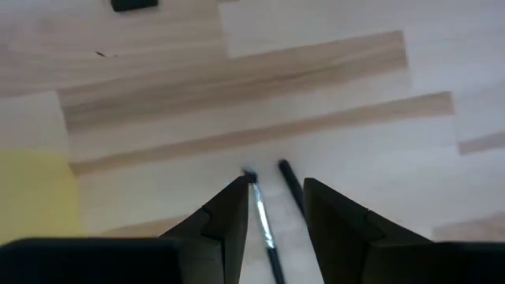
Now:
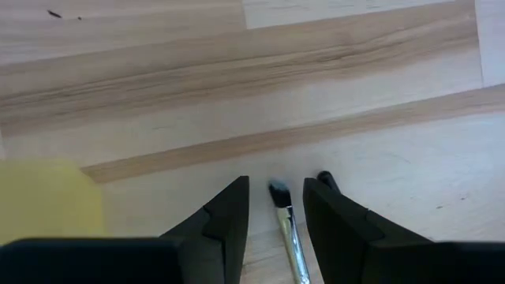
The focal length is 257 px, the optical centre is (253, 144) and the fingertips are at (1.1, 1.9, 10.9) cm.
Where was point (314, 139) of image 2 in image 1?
[280, 135]
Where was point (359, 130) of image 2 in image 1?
[313, 129]
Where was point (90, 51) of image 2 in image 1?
[123, 77]
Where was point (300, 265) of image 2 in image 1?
[265, 228]
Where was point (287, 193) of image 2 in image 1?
[255, 174]
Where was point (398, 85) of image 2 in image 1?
[343, 96]
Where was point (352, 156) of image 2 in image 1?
[308, 148]
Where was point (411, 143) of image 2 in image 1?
[355, 139]
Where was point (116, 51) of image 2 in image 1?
[139, 77]
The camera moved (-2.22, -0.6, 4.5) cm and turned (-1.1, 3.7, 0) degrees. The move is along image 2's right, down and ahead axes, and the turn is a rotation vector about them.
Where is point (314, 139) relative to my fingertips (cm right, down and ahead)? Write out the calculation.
Same point in image 1: (280, 135)
Lens distortion: small
With the camera's turn undone = (280, 135) rotated by (1.1, -3.7, 0) degrees = (263, 130)
Parallax in x = 263 - 314 = -51 px
Pixels from centre = 263 - 253 = 10 px
Depth = (focal length × move right - pixels from centre × move ahead) / parallax = (257 × (-2.22) - 10 × 4.5) / (-51) = (-570.54 - 45) / (-51) = -615.54 / (-51) = 12.1 cm
Right of the camera = (x - centre x) × depth / focal length = (314 - 253) × 12.1 / 257 = 2.9 cm
Down from the camera = (y - centre y) × depth / focal length = (139 - 144) × 12.1 / 257 = -0.2 cm
Offset = (right, down, depth) - fingertips = (2.9, -0.2, 12.1) - (1.1, 1.9, 10.9) = (1.8, -2.1, 1.2) cm
Would closing now pinch that exact spot? no
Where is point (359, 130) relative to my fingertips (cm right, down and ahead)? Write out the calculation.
Same point in image 1: (313, 129)
Lens distortion: small
With the camera's turn undone = (313, 129) rotated by (1.1, -3.7, 0) degrees = (296, 124)
Parallax in x = 296 - 359 = -63 px
Pixels from centre = 296 - 253 = 43 px
Depth = (focal length × move right - pixels from centre × move ahead) / parallax = (257 × (-2.22) - 43 × 4.5) / (-63) = (-570.54 - 193.5) / (-63) = -764.04 / (-63) = 12.1 cm
Right of the camera = (x - centre x) × depth / focal length = (359 - 253) × 12.1 / 257 = 5.0 cm
Down from the camera = (y - centre y) × depth / focal length = (130 - 144) × 12.1 / 257 = -0.7 cm
Offset = (right, down, depth) - fingertips = (5.0, -0.7, 12.1) - (1.1, 1.9, 10.9) = (3.9, -2.6, 1.2) cm
Would closing now pinch that exact spot? no
